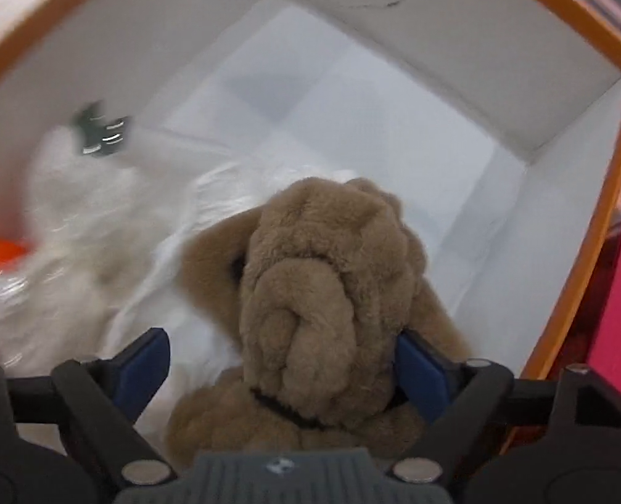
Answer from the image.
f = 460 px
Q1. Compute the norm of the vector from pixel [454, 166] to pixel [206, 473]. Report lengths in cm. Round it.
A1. ~23 centimetres.

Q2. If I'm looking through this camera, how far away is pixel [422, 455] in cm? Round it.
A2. ~6 centimetres.

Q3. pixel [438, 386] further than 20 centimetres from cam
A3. Nope.

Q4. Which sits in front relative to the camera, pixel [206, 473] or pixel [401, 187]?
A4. Pixel [206, 473].

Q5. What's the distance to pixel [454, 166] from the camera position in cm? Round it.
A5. ~25 centimetres.

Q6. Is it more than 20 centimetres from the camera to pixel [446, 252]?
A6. Yep.

